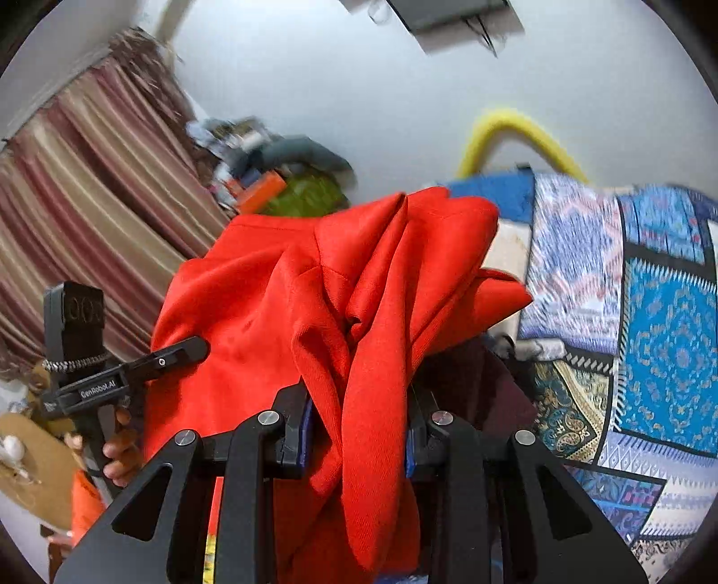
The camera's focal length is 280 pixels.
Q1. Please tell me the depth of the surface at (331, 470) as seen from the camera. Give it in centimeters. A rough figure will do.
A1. That's 8 cm.

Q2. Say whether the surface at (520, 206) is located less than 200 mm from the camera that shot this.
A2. nope

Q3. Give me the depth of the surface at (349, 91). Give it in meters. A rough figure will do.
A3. Its depth is about 1.05 m.

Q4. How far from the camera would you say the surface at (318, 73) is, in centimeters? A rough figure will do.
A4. Its depth is about 102 cm.

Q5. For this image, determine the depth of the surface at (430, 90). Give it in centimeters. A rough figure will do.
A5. It's about 89 cm away.

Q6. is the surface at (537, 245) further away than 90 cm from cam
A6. nope

